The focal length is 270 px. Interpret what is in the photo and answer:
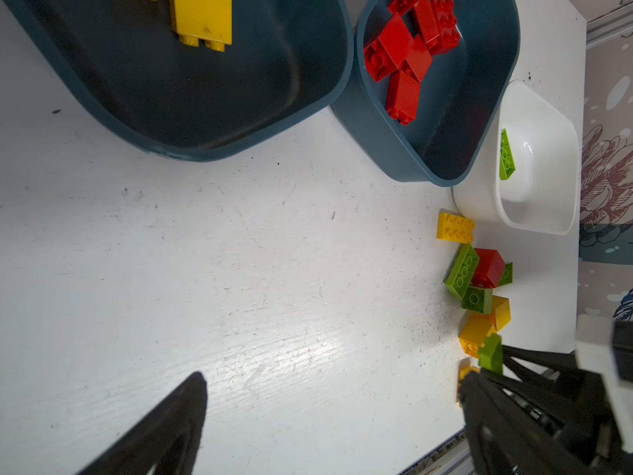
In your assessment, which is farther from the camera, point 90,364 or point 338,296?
point 338,296

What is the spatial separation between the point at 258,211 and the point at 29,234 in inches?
5.16

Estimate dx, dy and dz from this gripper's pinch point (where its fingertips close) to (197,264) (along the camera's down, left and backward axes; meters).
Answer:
(-0.031, 0.092, -0.108)

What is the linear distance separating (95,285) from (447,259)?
35.5 cm

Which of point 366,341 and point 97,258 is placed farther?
point 366,341

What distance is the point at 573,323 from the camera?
1.905 ft

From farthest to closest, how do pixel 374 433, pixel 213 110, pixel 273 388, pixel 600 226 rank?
1. pixel 600 226
2. pixel 374 433
3. pixel 273 388
4. pixel 213 110

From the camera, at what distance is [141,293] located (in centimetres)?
18.8

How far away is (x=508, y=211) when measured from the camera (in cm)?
41.5

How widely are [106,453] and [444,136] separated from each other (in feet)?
1.121

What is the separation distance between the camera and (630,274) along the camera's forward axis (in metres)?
0.545

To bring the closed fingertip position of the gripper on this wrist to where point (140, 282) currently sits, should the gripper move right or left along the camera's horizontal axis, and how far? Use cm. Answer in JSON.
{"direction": "left", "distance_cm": 12.3}

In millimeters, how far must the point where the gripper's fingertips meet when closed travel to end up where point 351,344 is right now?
191

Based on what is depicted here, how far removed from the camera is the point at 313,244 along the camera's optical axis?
0.248 m

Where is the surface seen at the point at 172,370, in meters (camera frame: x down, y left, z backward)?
(0.088, 0.102, -0.199)

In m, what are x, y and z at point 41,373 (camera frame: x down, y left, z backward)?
(0.073, 0.159, -0.167)

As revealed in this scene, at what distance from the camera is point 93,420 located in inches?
7.08

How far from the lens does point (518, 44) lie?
0.948 feet

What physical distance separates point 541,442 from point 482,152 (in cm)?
30.3

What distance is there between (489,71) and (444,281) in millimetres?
248

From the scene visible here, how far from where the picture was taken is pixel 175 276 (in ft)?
0.646

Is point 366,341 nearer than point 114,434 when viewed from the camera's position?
No

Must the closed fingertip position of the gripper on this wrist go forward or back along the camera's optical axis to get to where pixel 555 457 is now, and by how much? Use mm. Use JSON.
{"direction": "back", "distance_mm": 37}

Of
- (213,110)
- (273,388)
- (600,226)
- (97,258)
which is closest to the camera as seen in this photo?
(97,258)

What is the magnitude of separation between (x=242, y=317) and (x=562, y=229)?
47.0cm

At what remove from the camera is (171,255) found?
0.639ft

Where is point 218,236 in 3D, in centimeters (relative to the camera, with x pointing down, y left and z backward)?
(-0.1, 7.4, -20.9)
